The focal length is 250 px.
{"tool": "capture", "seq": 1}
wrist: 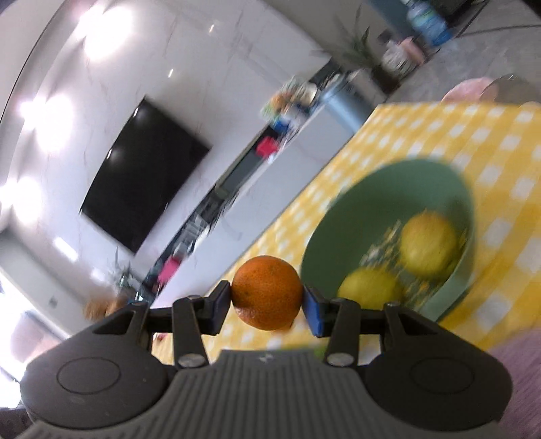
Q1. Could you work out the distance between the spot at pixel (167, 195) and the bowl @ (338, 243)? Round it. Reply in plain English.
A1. Straight-line distance, the spot at pixel (167, 195) to the bowl @ (338, 243): 188 cm.

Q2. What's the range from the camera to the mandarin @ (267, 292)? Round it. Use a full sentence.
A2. From the lens, the mandarin @ (267, 292) is about 12 cm away.

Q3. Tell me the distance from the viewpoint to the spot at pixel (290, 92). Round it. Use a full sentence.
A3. From the viewpoint of this photo, the spot at pixel (290, 92) is 173 cm away.

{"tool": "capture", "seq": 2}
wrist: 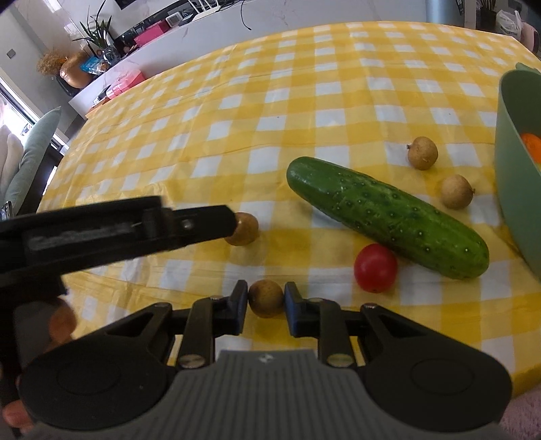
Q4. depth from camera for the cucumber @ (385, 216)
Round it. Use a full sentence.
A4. The cucumber @ (385, 216) sits 13 cm from the camera.

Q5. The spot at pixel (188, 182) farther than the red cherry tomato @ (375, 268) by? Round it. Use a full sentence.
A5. The spot at pixel (188, 182) is farther from the camera than the red cherry tomato @ (375, 268) by 11 cm.

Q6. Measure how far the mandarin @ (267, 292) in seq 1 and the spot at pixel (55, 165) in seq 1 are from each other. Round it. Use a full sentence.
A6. The straight-line distance between the mandarin @ (267, 292) in seq 1 and the spot at pixel (55, 165) in seq 1 is 271 cm.

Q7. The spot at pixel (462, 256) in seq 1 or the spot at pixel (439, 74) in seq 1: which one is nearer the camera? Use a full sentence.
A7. Measured from the camera, the closer of the spot at pixel (462, 256) in seq 1 and the spot at pixel (439, 74) in seq 1 is the spot at pixel (462, 256) in seq 1.

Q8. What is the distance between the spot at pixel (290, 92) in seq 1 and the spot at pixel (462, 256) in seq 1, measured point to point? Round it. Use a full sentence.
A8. As the crow flies, the spot at pixel (290, 92) in seq 1 to the spot at pixel (462, 256) in seq 1 is 191 cm.

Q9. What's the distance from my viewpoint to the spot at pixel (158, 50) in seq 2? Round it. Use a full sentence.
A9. From where the picture was taken, the spot at pixel (158, 50) in seq 2 is about 137 cm away.

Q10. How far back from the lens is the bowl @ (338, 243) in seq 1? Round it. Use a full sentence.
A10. From the lens, the bowl @ (338, 243) in seq 1 is about 30 cm away.

